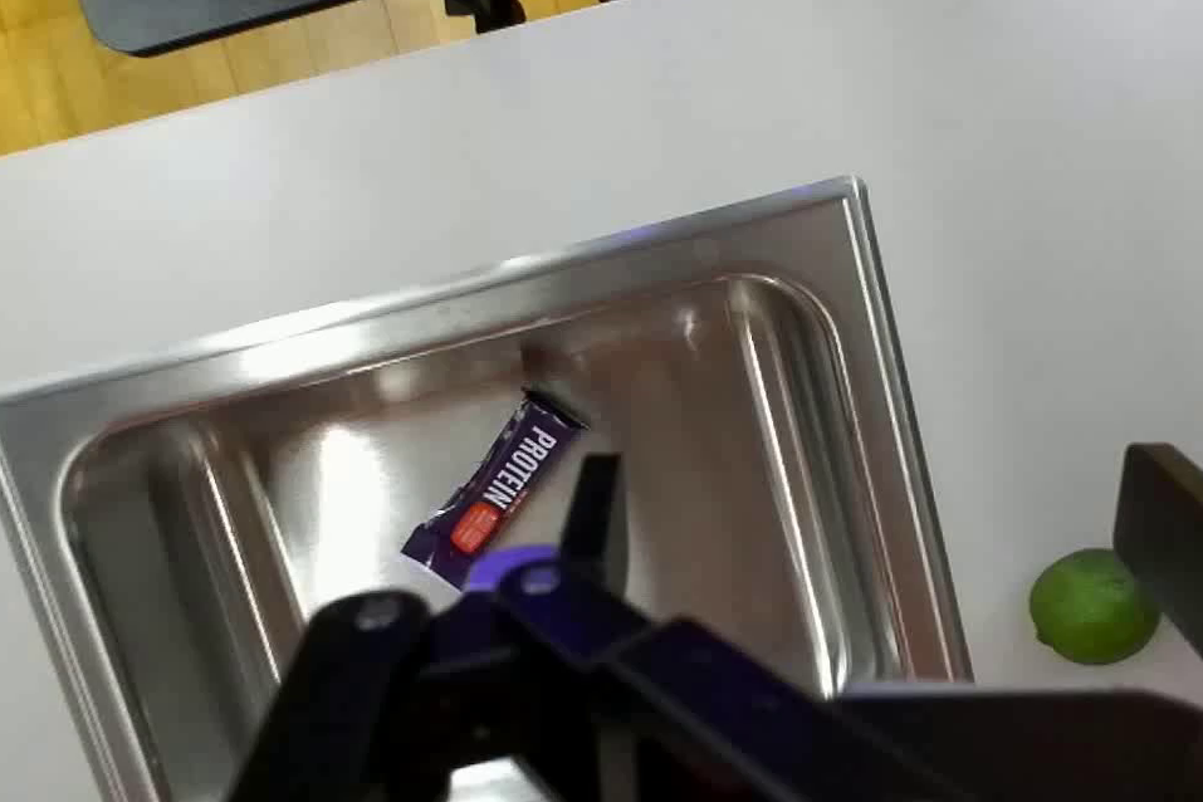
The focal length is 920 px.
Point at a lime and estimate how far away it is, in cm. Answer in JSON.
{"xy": [1080, 611], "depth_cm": 55.0}
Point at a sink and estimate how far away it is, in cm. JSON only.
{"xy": [428, 318], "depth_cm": 46.0}
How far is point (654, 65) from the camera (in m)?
0.54
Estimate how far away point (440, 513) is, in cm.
59.8
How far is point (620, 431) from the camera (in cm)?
59.5
